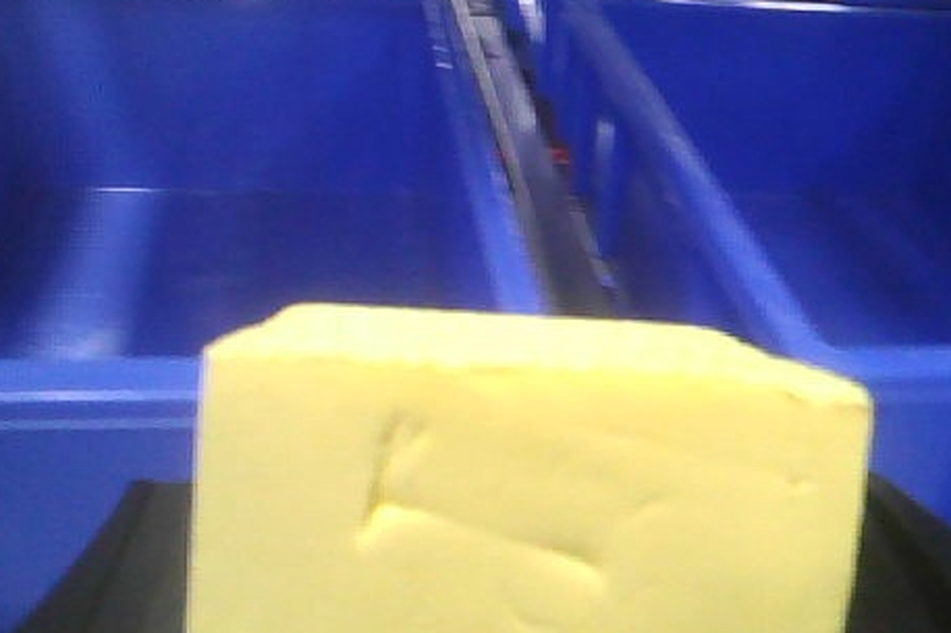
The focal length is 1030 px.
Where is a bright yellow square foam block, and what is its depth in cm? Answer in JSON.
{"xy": [524, 530], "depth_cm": 7.9}
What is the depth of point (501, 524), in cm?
7.9
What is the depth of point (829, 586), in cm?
8.4
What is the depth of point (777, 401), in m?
0.08
